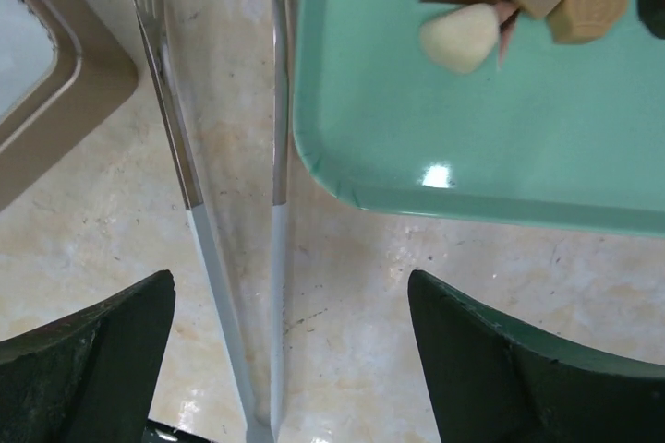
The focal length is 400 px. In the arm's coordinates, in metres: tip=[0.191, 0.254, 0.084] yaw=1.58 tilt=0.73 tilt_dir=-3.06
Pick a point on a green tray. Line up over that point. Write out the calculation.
Green tray: at (545, 143)
Going straight down, the gripper lands at: (302, 243)
Gap right in the picture ~ 0.124 m
Gap up in the picture ~ 0.055 m
Picture right, in the arm's axes = (cos(yaw), sin(yaw)) = (cos(1.58), sin(1.58)) = (-0.009, 1.000)
Picture up, in the arm's axes = (-sin(yaw), cos(yaw)) = (-1.000, -0.009)
Move = gap right * picture right + gap up * picture up = 0.124 * (-0.009, 1.000) + 0.055 * (-1.000, -0.009) = (-0.056, 0.124) m
Goal = tip + move = (0.191, 0.254) + (-0.056, 0.124) = (0.135, 0.378) m
Length of the move = sqrt((-0.056)**2 + 0.124**2) = 0.136 m
Lined up to begin with (within 0.02 m)? 0.136 >= 0.02, so no
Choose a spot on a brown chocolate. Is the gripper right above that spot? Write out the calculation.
Brown chocolate: at (580, 20)
Going straight down, the gripper lands at: (302, 243)
Gap right in the picture ~ 0.124 m
Gap up in the picture ~ 0.107 m
Picture right, in the arm's axes = (cos(yaw), sin(yaw)) = (cos(1.58), sin(1.58)) = (-0.009, 1.000)
Picture up, in the arm's axes = (-sin(yaw), cos(yaw)) = (-1.000, -0.009)
Move = gap right * picture right + gap up * picture up = 0.124 * (-0.009, 1.000) + 0.107 * (-1.000, -0.009) = (-0.108, 0.123) m
Goal = tip + move = (0.191, 0.254) + (-0.108, 0.123) = (0.083, 0.377) m
Length of the move = sqrt((-0.108)**2 + 0.123**2) = 0.164 m
Lined up (within 0.02 m)? 0.164 >= 0.02, so no
